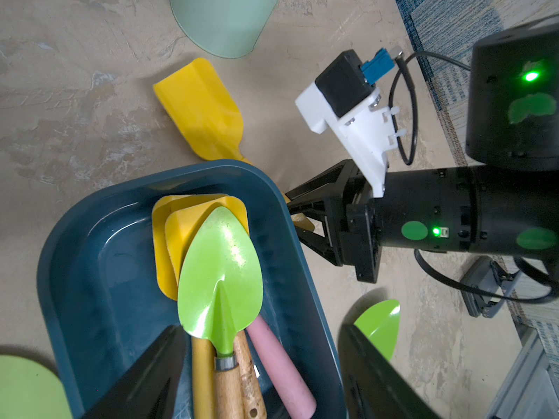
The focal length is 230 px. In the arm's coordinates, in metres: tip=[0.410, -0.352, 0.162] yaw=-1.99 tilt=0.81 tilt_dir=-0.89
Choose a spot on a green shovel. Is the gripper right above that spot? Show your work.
Green shovel: at (222, 275)
Going straight down, the gripper lands at: (209, 301)
Error right in the image ≈ 0.008 m
Error up in the image ≈ 0.018 m
Image right, in the arm's axes = (cos(yaw), sin(yaw)) = (cos(-1.99), sin(-1.99)) = (-0.407, -0.913)
Image up, in the arm's axes = (-sin(yaw), cos(yaw)) = (0.913, -0.407)
Move = error right × image right + error up × image up = 0.008 × (-0.407, -0.913) + 0.018 × (0.913, -0.407) = (0.013, -0.015) m
Goal = tip + move = (0.410, -0.352) + (0.013, -0.015) = (0.423, -0.367) m
Distance to move = √(0.013² + (-0.015)²) = 0.01985 m
Lined up (within 0.02 m)? 0.01985 < 0.02, so yes
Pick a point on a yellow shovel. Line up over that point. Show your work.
Yellow shovel: at (194, 95)
Going straight down, the gripper lands at: (209, 301)
Error right in the image ≈ -0.019 m
Error up in the image ≈ 0.182 m
Image right, in the arm's axes = (cos(yaw), sin(yaw)) = (cos(-1.99), sin(-1.99)) = (-0.407, -0.913)
Image up, in the arm's axes = (-sin(yaw), cos(yaw)) = (0.913, -0.407)
Move = error right × image right + error up × image up = -0.019 × (-0.407, -0.913) + 0.182 × (0.913, -0.407) = (0.174, -0.057) m
Goal = tip + move = (0.410, -0.352) + (0.174, -0.057) = (0.584, -0.409) m
Distance to move = √(0.174² + (-0.057)²) = 0.183 m
Lined up before the move (within 0.02 m)? 0.183 ≥ 0.02, so no
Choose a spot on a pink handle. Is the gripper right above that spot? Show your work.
Pink handle: at (293, 391)
Going straight down, the gripper lands at: (209, 301)
Error right in the image ≈ 0.075 m
Error up in the image ≈ -0.072 m
Image right, in the arm's axes = (cos(yaw), sin(yaw)) = (cos(-1.99), sin(-1.99)) = (-0.407, -0.913)
Image up, in the arm's axes = (-sin(yaw), cos(yaw)) = (0.913, -0.407)
Move = error right × image right + error up × image up = 0.075 × (-0.407, -0.913) + (-0.072) × (0.913, -0.407) = (-0.096, -0.039) m
Goal = tip + move = (0.410, -0.352) + (-0.096, -0.039) = (0.314, -0.391) m
Distance to move = √((-0.096)² + (-0.039)²) = 0.104 m
Lined up (within 0.02 m)? 0.104 ≥ 0.02, so no
